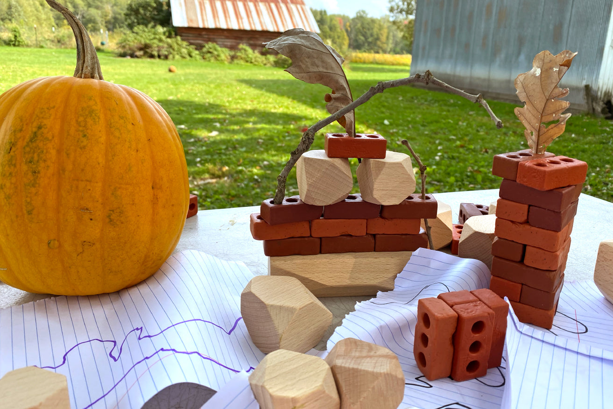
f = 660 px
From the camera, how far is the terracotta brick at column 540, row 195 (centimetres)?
around 55.2 cm
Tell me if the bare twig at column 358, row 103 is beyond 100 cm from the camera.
no
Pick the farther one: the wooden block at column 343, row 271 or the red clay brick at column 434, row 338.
the wooden block
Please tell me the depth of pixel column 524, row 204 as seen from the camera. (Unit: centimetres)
around 56.3 cm
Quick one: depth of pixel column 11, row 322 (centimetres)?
around 55.8 cm
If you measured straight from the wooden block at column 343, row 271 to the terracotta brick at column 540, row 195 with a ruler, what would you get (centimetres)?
around 19.5 cm
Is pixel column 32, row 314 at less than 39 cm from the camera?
no
